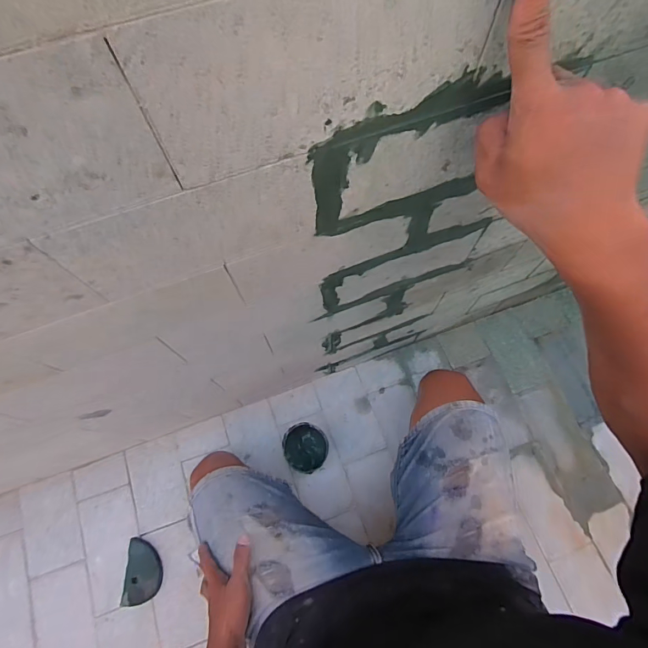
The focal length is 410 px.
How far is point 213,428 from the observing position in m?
0.839

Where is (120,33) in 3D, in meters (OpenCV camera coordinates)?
(-0.086, -0.123, 0.172)

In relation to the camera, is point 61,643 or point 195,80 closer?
point 195,80

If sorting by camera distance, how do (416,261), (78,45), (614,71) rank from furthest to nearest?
(416,261) → (614,71) → (78,45)

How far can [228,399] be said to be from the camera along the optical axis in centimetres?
76.7

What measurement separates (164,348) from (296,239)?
21.8cm

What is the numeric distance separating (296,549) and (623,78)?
2.048 feet

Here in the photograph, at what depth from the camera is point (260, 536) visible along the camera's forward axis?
22.70 inches

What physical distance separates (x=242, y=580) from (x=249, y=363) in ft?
0.972

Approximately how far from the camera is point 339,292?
1.669 ft

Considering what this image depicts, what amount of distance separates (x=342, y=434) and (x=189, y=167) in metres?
0.691

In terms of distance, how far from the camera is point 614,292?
0.249 meters

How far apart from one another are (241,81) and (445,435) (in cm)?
57.8

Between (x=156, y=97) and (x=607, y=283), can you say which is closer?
(x=156, y=97)

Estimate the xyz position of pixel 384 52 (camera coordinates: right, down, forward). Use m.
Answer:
(0.034, -0.151, 0.227)

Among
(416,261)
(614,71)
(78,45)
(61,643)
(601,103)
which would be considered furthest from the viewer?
(61,643)

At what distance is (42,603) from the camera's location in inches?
28.92

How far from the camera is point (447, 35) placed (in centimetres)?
23.2

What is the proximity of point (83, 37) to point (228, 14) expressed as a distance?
0.202 ft

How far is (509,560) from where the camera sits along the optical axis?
1.724ft

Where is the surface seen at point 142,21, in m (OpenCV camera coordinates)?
(-0.077, -0.128, 0.171)

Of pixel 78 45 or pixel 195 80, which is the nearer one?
pixel 78 45

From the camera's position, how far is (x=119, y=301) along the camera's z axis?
0.343 meters
